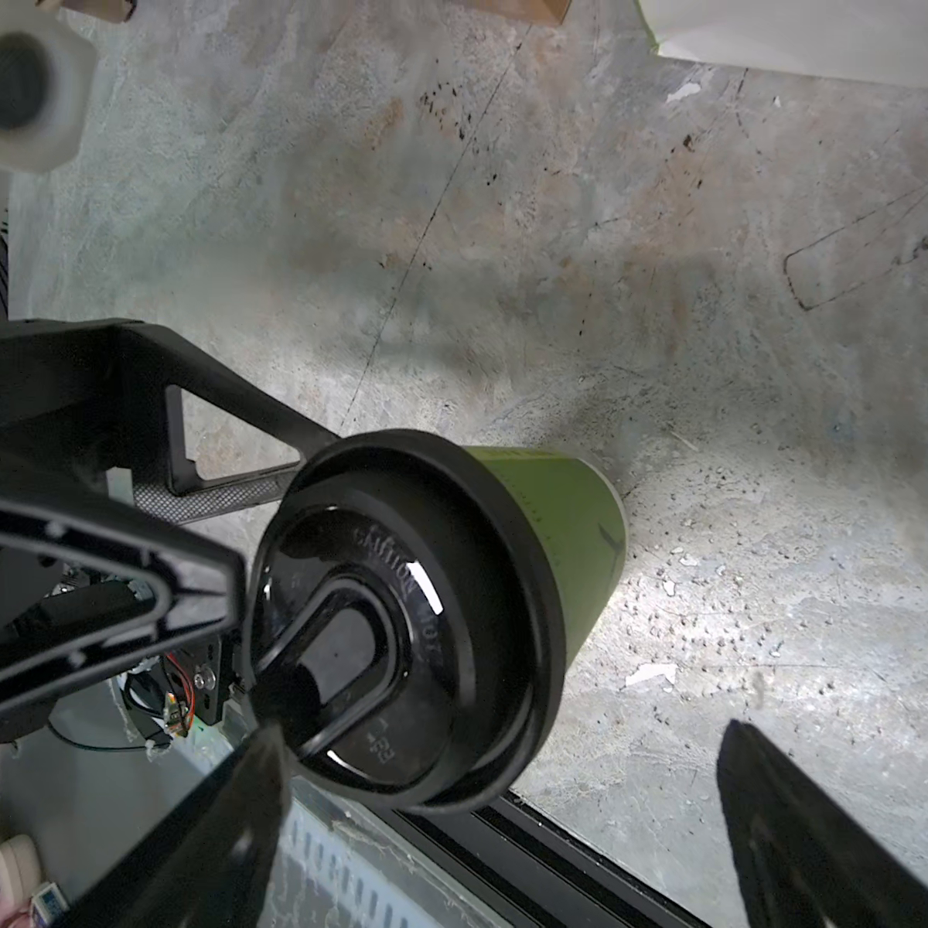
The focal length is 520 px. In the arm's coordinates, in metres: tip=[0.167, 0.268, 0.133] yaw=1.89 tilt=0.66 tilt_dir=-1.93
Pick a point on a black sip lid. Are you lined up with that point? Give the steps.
Black sip lid: at (404, 643)
Spot straight below the gripper: (536, 711)
Gap right in the picture ≈ -0.022 m
Gap up in the picture ≈ 0.014 m
Picture right, in the arm's axes = (cos(yaw), sin(yaw)) = (cos(1.89), sin(1.89)) = (-0.314, 0.949)
Picture up, in the arm's axes = (-sin(yaw), cos(yaw)) = (-0.949, -0.314)
Move = gap right * picture right + gap up * picture up = -0.022 * (-0.314, 0.949) + 0.014 * (-0.949, -0.314) = (-0.006, -0.025) m
Goal = tip + move = (0.167, 0.268) + (-0.006, -0.025) = (0.161, 0.243) m
Distance to move = sqrt((-0.006)^2 + (-0.025)^2) = 0.026 m
Lined up (within 0.02 m)? 0.026 >= 0.02, so no
